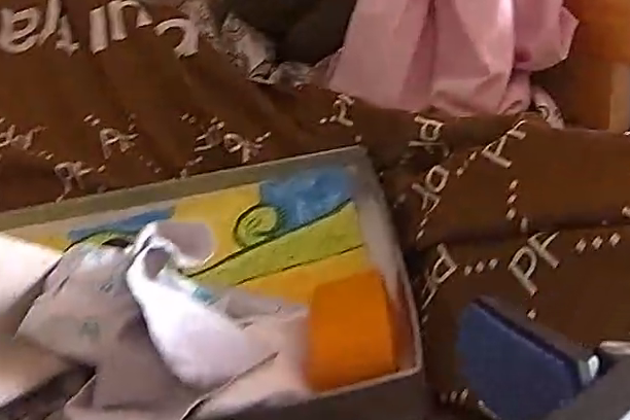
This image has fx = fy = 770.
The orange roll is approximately 45 mm in width.
